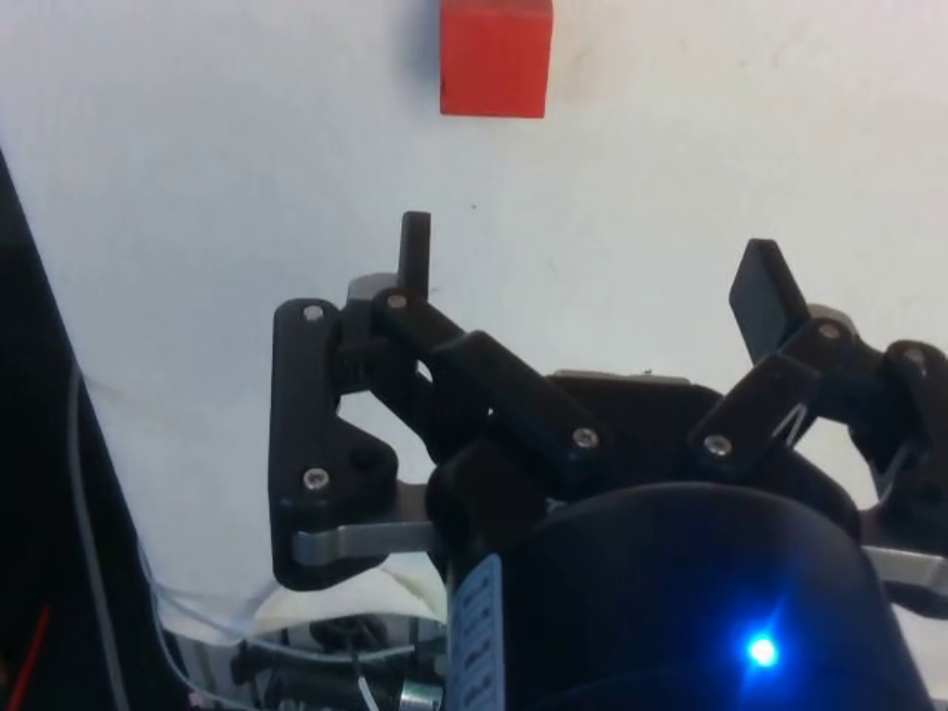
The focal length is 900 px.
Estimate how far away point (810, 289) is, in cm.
56.1
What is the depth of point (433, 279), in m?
0.556
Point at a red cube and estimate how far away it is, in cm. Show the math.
Position in the image: (493, 58)
Edges: (437, 59), (550, 59)
Size in the image = 550 − 437 = 113 px
Real size ≈ 5.0 cm
Distance from the camera = focal length × real size ÷ size in the image = 900 × 5.0 ÷ 113 = 39.8 cm
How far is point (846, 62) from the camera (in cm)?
45.8
